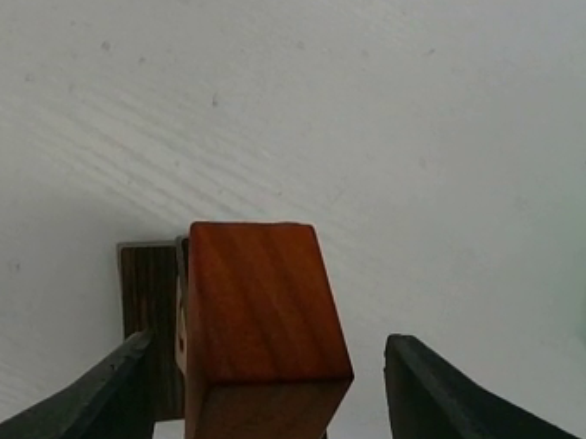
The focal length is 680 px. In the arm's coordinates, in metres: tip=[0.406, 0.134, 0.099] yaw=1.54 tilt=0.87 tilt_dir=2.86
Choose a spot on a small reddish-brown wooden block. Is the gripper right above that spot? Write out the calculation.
Small reddish-brown wooden block: at (268, 369)
Spot straight below the gripper: (278, 332)
Gap right in the picture ≈ -0.008 m
Gap up in the picture ≈ -0.003 m
Picture right, in the arm's axes = (cos(yaw), sin(yaw)) = (cos(1.54), sin(1.54)) = (0.031, 1.000)
Picture up, in the arm's axes = (-sin(yaw), cos(yaw)) = (-1.000, 0.031)
Move = gap right × picture right + gap up × picture up = -0.008 × (0.031, 1.000) + (-0.003) × (-1.000, 0.031) = (0.003, -0.008) m
Target = tip + move = (0.406, 0.134) + (0.003, -0.008) = (0.409, 0.126) m
Distance to move = √(0.003² + (-0.008)²) = 0.009 m
Lined up (within 0.02 m)? 0.009 < 0.02, so yes
